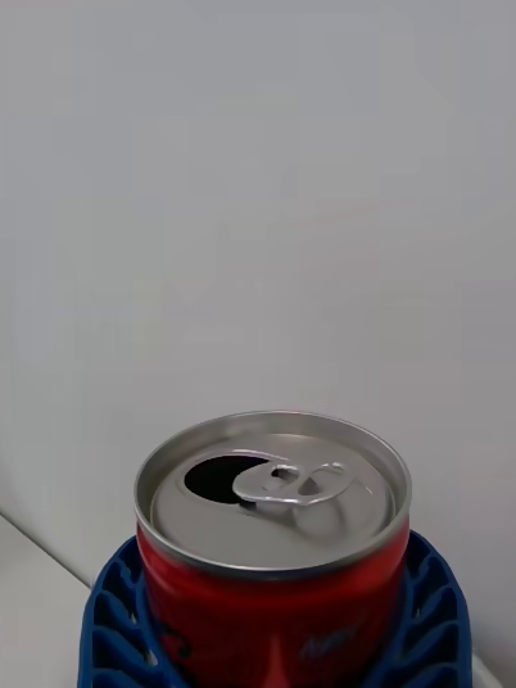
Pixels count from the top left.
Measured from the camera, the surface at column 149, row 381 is 36.3 centimeters away.
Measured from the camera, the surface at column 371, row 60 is 20.3 centimeters away.
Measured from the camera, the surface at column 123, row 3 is 26.9 centimeters away.
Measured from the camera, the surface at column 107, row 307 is 36.3 centimeters away.
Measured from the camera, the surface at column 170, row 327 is 33.0 centimeters away.
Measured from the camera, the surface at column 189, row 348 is 32.5 centimeters away.
